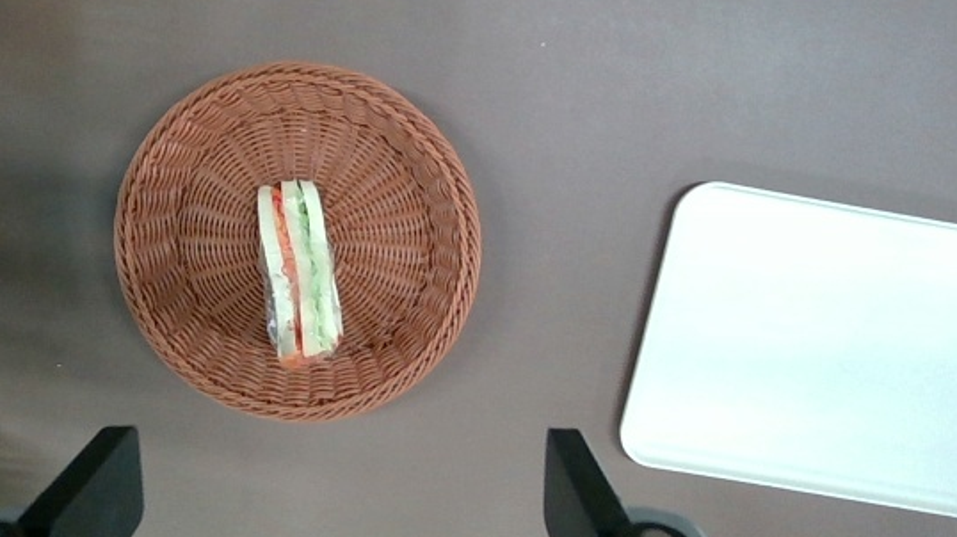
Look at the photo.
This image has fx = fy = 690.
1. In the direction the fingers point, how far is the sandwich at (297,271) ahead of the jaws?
350 mm
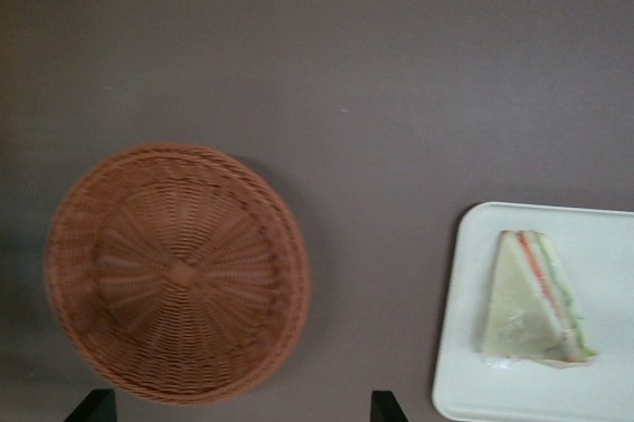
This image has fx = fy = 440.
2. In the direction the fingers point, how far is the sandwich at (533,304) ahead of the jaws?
322 mm
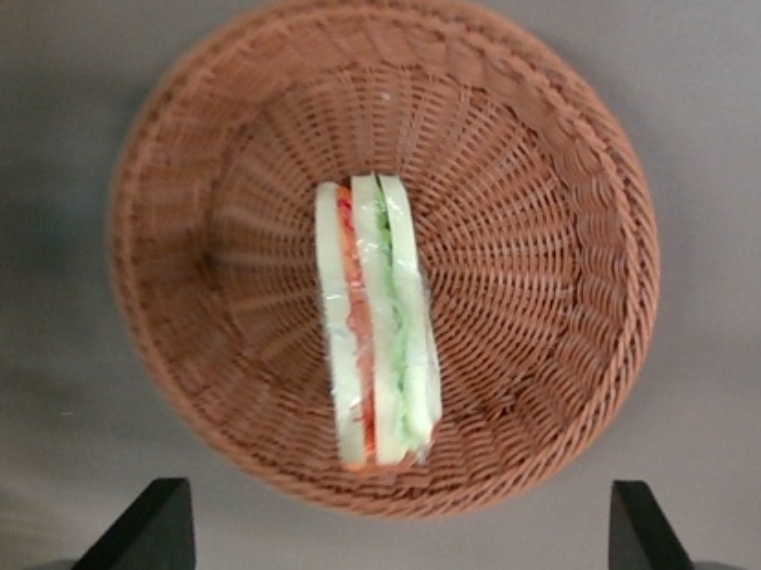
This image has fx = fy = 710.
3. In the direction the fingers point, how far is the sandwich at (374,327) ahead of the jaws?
181 mm
